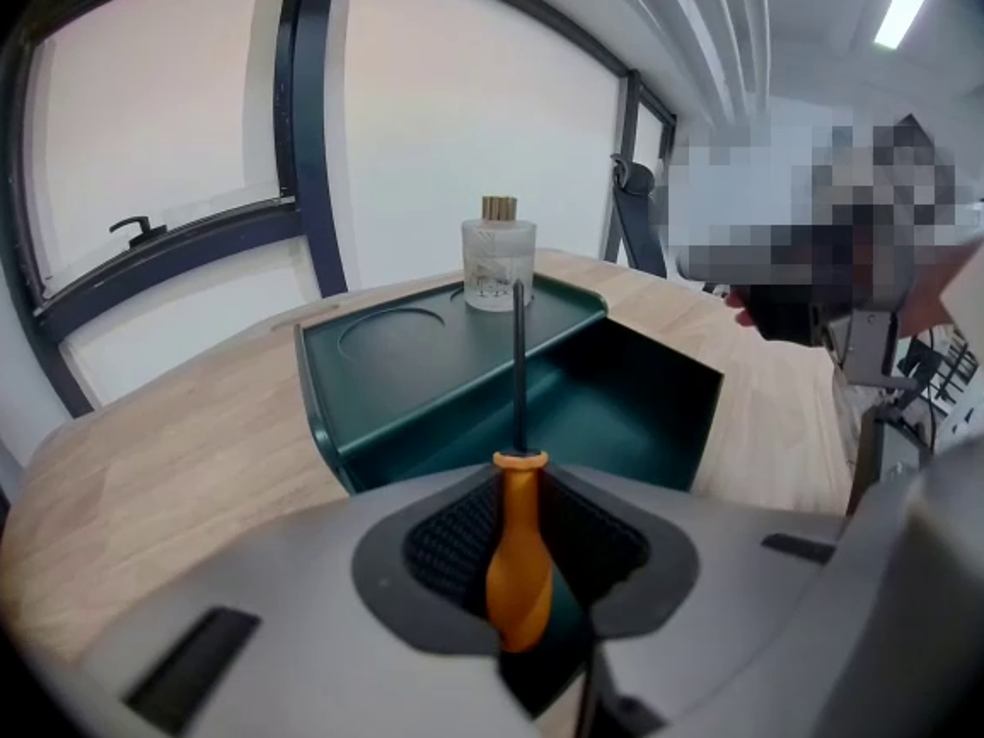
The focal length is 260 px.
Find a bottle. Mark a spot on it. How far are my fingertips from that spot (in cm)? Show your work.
Where the fingertips would meet: pixel (529, 460), depth ≈ 11.0 cm
Bottle: pixel (500, 261), depth ≈ 20.3 cm
Ahead = object depth − fingertip depth = 20.3 − 11.0 = 9.3 cm
Right of the fingertips ≈ -1.7 cm
Down from the fingertips ≈ -11.9 cm
Total distance = √(ahead² + right² + down²) = √(9.3² + (-1.7)² + (-11.9)²) = 15.2 cm
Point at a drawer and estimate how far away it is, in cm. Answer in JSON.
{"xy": [625, 409], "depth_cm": 20.6}
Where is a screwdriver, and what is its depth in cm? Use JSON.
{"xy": [519, 563], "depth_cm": 9.6}
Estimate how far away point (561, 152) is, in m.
1.042
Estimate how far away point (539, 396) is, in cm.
22.1
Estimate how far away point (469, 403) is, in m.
0.152
